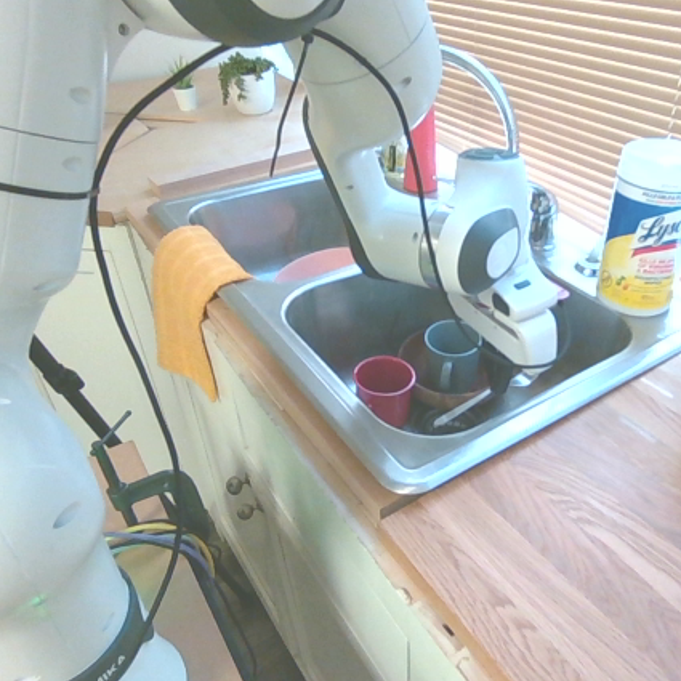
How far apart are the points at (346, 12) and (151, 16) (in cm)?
12.2
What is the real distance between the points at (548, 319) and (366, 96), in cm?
36.9
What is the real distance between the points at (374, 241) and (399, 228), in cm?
3.3
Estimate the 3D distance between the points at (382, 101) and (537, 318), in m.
0.350
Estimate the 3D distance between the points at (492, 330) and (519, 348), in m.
0.060
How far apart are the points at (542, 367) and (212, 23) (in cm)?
54.4
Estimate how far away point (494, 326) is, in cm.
80.1
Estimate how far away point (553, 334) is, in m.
0.743
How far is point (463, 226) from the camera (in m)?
0.629
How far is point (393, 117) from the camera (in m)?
0.477
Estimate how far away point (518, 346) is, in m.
0.764
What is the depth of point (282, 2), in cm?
30.4
